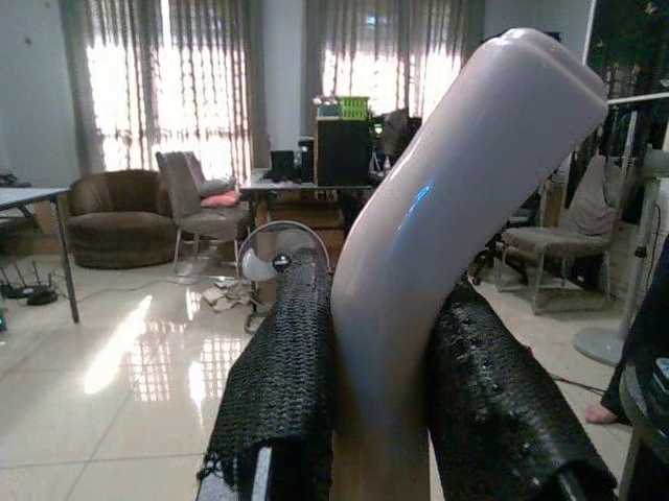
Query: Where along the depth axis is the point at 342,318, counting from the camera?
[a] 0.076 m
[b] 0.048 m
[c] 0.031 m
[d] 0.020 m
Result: a
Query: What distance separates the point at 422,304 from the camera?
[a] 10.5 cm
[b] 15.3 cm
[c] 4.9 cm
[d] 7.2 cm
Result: d
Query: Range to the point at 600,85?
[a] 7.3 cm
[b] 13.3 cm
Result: a
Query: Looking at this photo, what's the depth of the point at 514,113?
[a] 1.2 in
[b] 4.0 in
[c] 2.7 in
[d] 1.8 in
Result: c
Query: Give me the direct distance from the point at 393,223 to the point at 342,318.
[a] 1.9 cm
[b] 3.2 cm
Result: a
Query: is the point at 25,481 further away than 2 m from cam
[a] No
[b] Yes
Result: a
